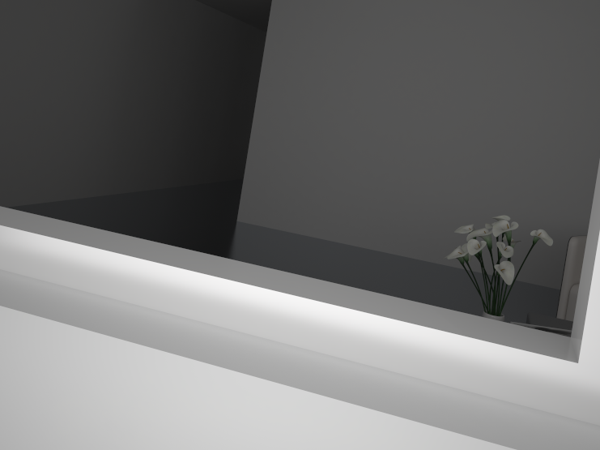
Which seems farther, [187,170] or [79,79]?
[187,170]

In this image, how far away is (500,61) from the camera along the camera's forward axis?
6.15 meters

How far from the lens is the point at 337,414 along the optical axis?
1.23m

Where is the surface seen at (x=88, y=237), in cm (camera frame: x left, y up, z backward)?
(30, -2, -102)

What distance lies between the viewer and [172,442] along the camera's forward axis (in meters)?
1.32

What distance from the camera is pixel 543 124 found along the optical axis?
611 centimetres

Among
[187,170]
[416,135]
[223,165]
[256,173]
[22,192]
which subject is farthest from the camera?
[223,165]

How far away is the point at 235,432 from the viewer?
1.28 metres

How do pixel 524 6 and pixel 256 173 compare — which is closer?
pixel 524 6

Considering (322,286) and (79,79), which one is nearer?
(322,286)

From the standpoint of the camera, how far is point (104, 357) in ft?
4.41

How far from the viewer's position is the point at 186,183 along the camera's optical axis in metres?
9.05

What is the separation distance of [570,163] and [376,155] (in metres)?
1.68

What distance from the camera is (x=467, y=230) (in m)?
3.63

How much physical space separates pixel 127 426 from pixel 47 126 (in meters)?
5.29

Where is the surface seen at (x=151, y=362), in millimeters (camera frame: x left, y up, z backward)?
(265, -241, -1318)

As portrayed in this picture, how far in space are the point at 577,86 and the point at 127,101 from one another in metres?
4.36

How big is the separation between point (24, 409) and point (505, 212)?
17.8 feet

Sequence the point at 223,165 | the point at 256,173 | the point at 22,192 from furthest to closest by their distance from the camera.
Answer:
the point at 223,165, the point at 256,173, the point at 22,192

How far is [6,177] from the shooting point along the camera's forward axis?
5.80 metres

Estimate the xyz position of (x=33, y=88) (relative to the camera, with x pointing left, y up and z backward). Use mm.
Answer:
(2218, 1125, -5841)

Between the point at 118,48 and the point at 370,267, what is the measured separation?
10.9 ft

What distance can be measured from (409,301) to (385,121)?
18.7ft
